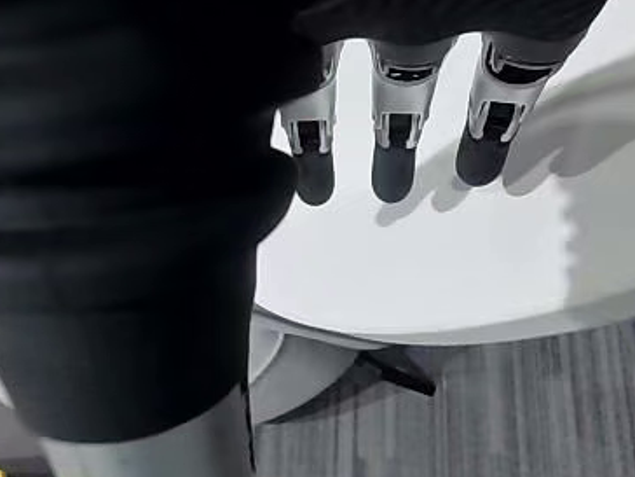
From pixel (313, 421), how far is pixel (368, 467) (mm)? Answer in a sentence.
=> The Euclidean distance from pixel (313, 421) to pixel (368, 467) measures 165 millimetres.
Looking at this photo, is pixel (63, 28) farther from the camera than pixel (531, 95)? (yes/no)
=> No
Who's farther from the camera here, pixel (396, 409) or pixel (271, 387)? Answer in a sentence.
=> Of pixel (396, 409) and pixel (271, 387), the one with the larger depth is pixel (396, 409).
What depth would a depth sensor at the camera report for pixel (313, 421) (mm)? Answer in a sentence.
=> Pixel (313, 421) sits 1011 millimetres from the camera.
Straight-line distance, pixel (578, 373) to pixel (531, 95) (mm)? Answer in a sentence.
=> From pixel (578, 373) to pixel (531, 95) it is 680 millimetres.
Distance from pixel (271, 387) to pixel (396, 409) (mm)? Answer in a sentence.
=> Measured point to point, pixel (396, 409) and pixel (271, 387) are 273 millimetres apart.
